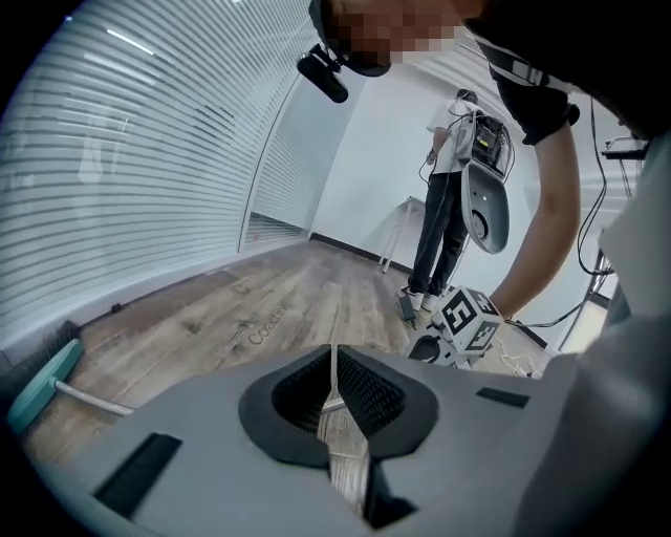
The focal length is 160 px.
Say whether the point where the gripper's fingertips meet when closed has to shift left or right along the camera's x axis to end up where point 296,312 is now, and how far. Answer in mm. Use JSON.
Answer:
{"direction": "left", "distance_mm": 141}

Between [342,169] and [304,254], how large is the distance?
1229 mm

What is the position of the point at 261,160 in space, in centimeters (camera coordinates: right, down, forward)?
(-35.1, -50.0, 61.9)

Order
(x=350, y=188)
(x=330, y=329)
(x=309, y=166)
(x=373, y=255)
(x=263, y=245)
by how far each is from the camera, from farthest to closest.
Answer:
(x=373, y=255)
(x=350, y=188)
(x=309, y=166)
(x=263, y=245)
(x=330, y=329)

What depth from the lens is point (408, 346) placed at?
0.293 metres

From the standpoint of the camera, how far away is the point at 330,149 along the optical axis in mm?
1459

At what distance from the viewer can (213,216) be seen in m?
0.490

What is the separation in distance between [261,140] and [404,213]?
5.837 feet

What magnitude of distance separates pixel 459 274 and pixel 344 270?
6.738ft

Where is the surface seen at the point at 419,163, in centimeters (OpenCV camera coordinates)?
(106.3, -133.6, 166.6)

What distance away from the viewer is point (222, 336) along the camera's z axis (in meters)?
0.310

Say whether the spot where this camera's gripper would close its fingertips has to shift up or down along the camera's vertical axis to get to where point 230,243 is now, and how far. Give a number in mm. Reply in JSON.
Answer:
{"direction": "up", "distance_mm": 161}

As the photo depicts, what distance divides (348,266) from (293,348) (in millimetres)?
998

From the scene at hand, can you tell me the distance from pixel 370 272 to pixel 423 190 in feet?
4.426

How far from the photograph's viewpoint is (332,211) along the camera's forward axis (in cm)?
189.6

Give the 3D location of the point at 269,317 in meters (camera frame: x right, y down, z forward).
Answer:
(-0.195, 0.146, 0.433)

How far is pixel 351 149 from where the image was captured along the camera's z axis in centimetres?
163.8

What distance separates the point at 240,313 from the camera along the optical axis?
40.2 centimetres

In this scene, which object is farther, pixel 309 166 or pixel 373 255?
pixel 373 255

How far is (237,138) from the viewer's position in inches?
17.19

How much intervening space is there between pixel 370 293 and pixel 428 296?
46.3cm

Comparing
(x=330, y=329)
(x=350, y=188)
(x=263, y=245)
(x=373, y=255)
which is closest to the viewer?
(x=330, y=329)

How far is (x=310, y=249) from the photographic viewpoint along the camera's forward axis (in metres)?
1.469

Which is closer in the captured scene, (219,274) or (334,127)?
(219,274)

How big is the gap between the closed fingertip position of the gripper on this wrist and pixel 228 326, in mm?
377

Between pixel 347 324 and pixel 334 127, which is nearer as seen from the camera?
pixel 347 324

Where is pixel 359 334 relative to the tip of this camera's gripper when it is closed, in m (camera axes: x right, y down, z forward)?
(0.068, 0.170, 0.395)
